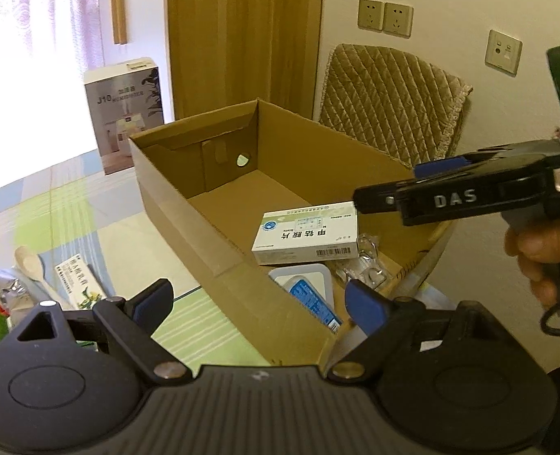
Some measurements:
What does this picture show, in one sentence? It shows black robotic gripper parts around an open cardboard box with a few packages inside, in an indoor room.
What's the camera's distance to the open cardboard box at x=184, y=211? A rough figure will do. The camera is 253 millimetres from the open cardboard box at x=184, y=211.
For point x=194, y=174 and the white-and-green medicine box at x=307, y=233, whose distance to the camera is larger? Looks like point x=194, y=174.
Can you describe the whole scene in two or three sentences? An open brown cardboard box holding a white carton and some small packaged items sits on a table with a pastel checked covering. More items lie on the left side of the table, and a quilted chair back stands behind the box. Black gripper parts fill the bottom of the view, and another black robotic arm or gripper reaches in from the right.
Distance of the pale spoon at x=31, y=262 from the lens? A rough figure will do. Estimated at 314 millimetres.
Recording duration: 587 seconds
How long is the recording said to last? The recording is said to last 587 seconds.
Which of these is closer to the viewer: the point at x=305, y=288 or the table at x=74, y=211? The point at x=305, y=288 is closest.
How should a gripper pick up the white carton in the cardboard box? Grip it gently by opposite sides so the thin carton isn't crushed, then lift it straight up.
